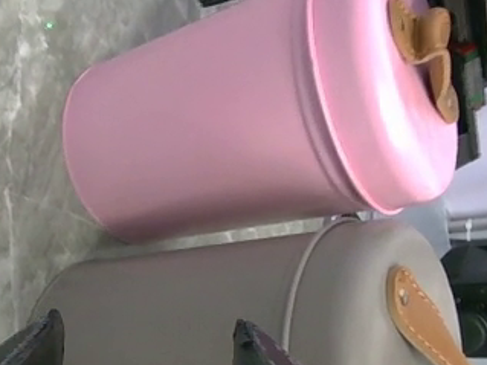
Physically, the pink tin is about 16.9 centimetres in length.
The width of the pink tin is 9.2 centimetres.
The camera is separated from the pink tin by 22.6 centimetres.
